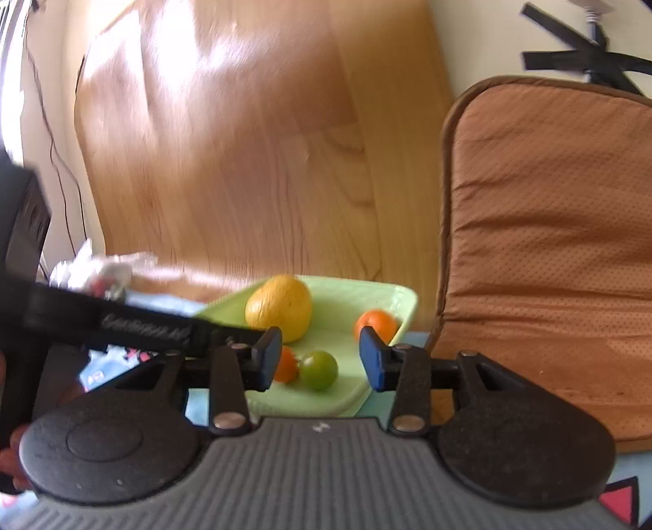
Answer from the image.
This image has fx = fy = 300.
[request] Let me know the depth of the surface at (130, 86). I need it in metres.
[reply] That's 0.378 m.
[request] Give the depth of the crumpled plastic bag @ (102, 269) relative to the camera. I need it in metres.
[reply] 0.429 m, roughly.
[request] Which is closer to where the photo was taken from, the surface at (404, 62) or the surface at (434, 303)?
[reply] the surface at (404, 62)
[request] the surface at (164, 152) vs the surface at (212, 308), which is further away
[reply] The surface at (164, 152), it's more distant.
